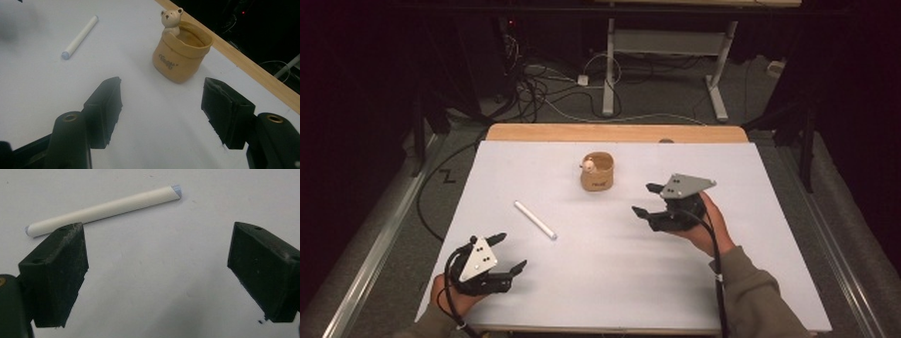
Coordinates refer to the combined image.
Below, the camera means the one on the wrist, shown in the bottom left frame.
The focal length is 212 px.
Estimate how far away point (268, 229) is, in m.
0.147
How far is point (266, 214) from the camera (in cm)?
15.3
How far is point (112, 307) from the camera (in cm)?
14.1
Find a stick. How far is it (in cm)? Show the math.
Pixel: (103, 212)
Endpoints: (27, 231), (180, 191)
Span in pixels = √((180 - 27)² + (231 - 191)²) = 158 px
True span ≈ 14.2 cm
Depth = focal length · true span / span in pixels = 212 · 14.2 / 158 = 19.1 cm
